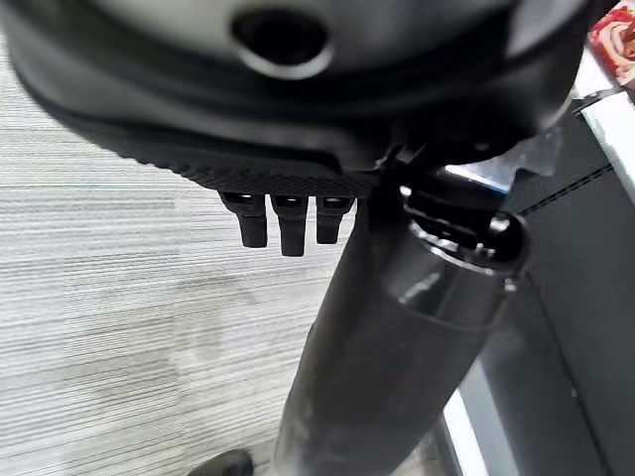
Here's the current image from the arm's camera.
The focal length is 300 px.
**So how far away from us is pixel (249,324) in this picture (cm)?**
roughly 61.1 cm

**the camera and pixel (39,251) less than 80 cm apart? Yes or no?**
yes

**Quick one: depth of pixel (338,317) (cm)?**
roughly 8.5 cm

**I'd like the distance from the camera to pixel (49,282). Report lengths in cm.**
roughly 54.5 cm

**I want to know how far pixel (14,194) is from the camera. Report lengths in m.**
roughly 0.571 m

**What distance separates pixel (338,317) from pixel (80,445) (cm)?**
roughly 65.4 cm

